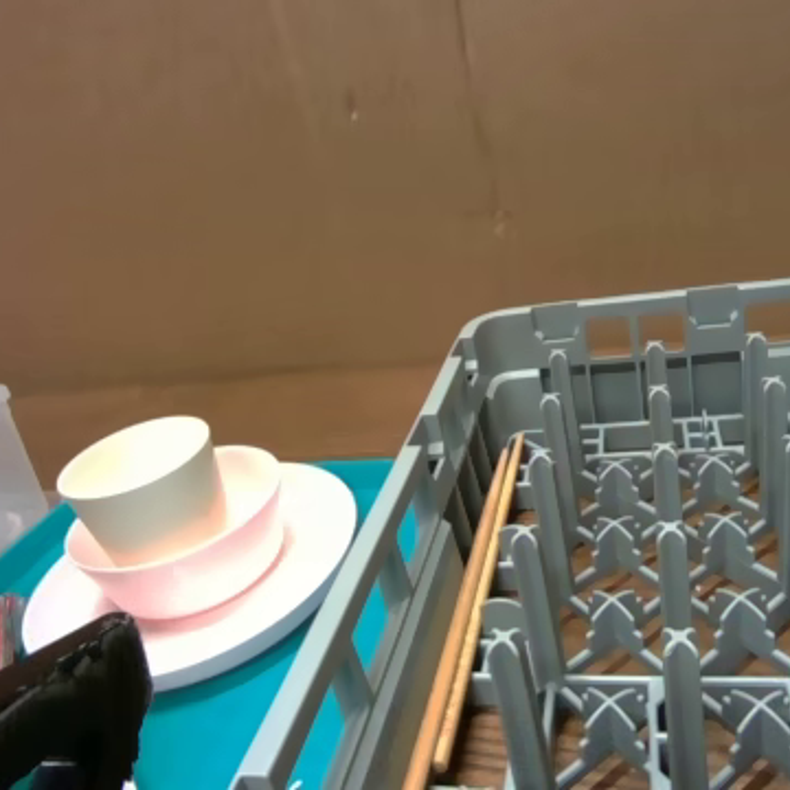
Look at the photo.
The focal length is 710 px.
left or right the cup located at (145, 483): Left
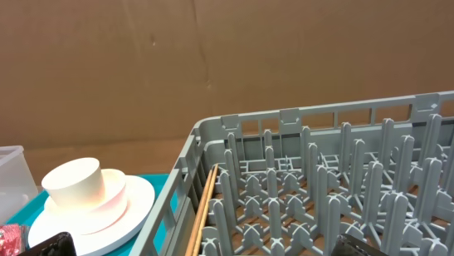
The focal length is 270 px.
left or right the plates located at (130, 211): Left
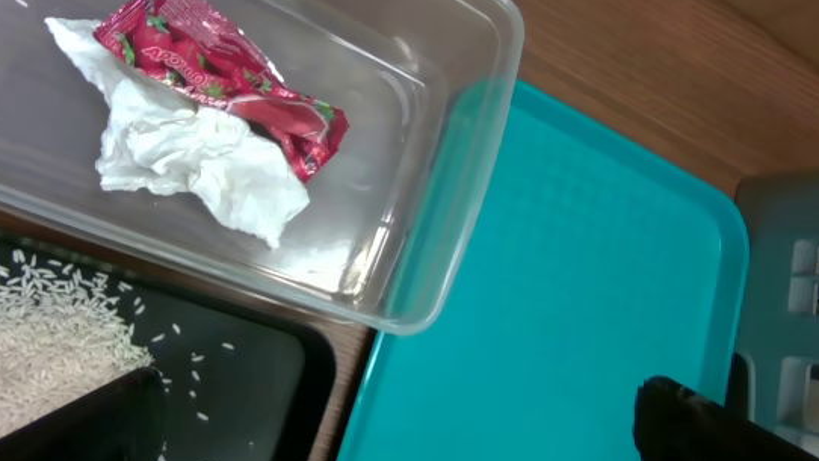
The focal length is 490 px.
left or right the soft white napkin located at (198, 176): Left
